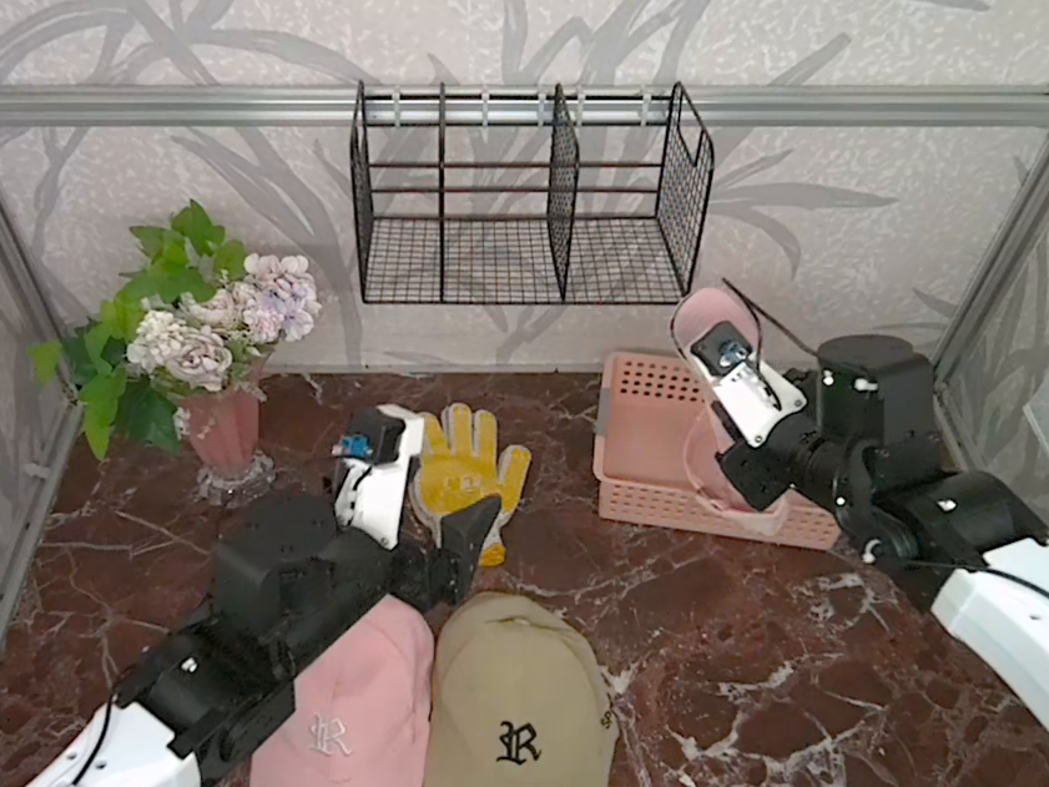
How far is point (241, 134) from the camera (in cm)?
100.8
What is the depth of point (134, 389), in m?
0.870
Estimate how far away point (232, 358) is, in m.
0.854
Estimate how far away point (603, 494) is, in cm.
104.3
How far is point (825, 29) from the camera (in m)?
0.929
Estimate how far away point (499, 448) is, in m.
1.142
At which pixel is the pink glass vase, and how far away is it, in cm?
(235, 472), 107.1 cm
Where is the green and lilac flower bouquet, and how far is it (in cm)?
(196, 314), 86.6 cm
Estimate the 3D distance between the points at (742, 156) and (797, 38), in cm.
13.9
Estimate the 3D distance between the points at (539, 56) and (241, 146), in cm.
33.9
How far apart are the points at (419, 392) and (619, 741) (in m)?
0.523
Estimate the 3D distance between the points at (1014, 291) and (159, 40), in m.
1.030
